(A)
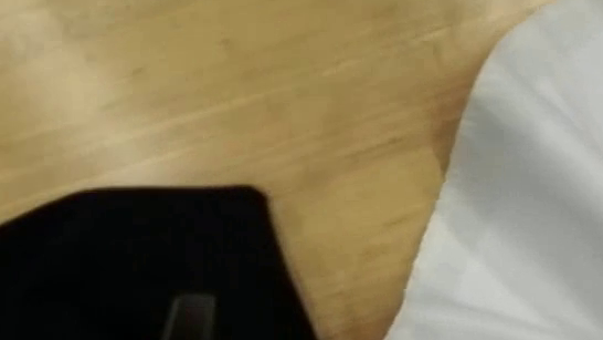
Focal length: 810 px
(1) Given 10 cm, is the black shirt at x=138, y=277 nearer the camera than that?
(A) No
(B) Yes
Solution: (A) No
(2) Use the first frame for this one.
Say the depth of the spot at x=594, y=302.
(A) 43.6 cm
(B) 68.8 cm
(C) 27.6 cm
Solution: (C) 27.6 cm
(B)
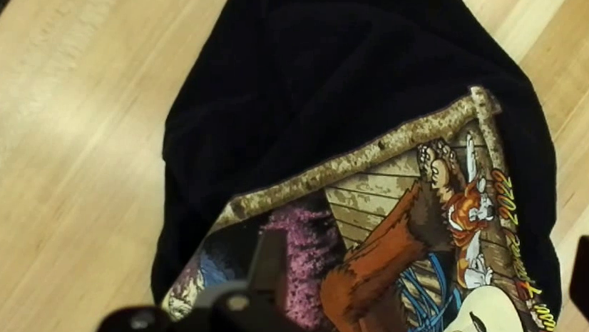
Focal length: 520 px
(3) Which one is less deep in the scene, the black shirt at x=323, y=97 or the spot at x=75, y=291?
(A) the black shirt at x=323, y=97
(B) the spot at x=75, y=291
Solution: (A) the black shirt at x=323, y=97
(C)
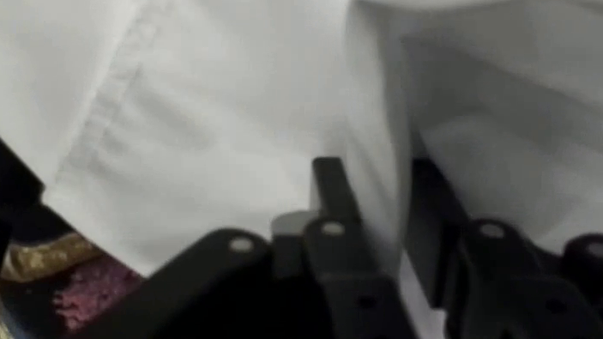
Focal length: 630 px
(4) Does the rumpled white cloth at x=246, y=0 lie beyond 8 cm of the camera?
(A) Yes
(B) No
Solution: (A) Yes
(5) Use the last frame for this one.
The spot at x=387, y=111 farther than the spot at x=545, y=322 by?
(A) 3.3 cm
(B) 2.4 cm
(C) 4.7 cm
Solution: (C) 4.7 cm
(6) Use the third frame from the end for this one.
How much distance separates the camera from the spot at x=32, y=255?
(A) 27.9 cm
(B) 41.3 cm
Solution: (A) 27.9 cm
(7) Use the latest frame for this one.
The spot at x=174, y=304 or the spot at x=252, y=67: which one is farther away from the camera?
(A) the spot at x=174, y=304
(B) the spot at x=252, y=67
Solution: (B) the spot at x=252, y=67
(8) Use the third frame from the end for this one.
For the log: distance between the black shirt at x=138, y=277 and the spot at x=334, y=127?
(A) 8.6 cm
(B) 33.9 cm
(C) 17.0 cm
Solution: (A) 8.6 cm
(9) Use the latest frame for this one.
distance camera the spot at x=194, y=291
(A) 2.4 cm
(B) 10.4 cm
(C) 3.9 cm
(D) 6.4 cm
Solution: (B) 10.4 cm
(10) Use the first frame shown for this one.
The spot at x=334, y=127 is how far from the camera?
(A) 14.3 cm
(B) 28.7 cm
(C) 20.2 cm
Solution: (B) 28.7 cm
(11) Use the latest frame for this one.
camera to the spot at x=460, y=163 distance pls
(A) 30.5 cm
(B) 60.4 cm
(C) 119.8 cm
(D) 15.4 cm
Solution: (D) 15.4 cm
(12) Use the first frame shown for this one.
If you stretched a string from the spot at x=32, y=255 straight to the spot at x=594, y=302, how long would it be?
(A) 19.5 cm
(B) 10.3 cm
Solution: (A) 19.5 cm
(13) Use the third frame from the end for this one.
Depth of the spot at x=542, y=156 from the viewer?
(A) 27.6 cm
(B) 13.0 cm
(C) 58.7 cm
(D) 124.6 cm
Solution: (A) 27.6 cm
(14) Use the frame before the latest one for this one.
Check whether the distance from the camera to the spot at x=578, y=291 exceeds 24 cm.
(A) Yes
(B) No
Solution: (B) No
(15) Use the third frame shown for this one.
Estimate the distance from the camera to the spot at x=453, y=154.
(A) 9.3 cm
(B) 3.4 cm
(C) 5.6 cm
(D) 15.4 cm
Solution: (D) 15.4 cm
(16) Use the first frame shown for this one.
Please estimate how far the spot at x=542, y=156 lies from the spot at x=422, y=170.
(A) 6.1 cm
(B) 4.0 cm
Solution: (B) 4.0 cm
